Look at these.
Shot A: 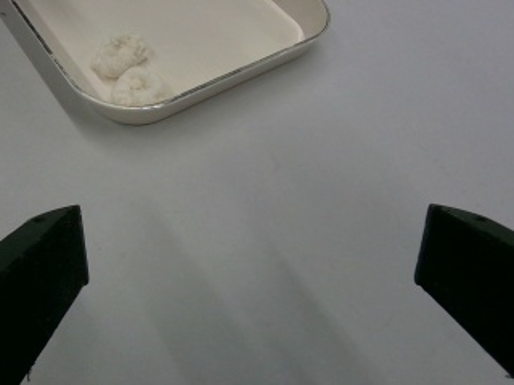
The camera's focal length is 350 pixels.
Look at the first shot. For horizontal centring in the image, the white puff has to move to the right.
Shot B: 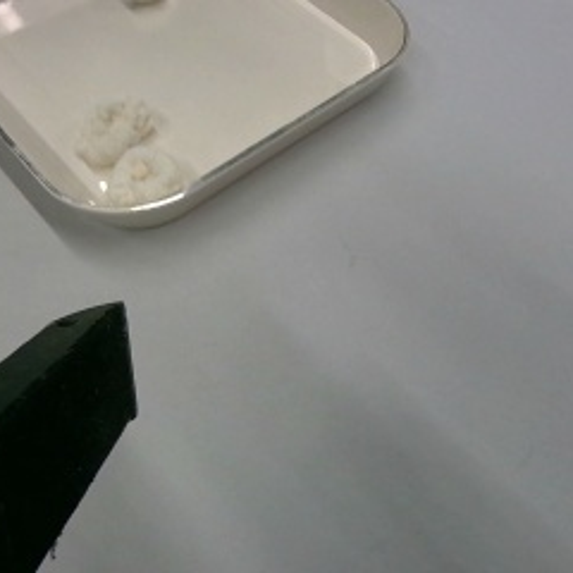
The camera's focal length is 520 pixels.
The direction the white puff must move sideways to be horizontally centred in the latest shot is right.
